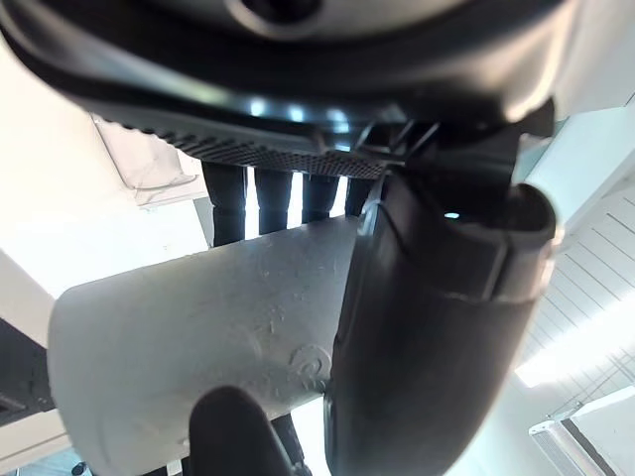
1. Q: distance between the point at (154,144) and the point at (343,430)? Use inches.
~34 in
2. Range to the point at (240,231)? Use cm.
12 cm from the camera.
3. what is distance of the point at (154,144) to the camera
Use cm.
Estimated at 76 cm.
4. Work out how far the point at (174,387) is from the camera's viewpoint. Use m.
About 0.08 m from the camera.
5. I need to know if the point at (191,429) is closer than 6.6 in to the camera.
Yes.
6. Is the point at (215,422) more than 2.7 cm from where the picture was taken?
Yes.
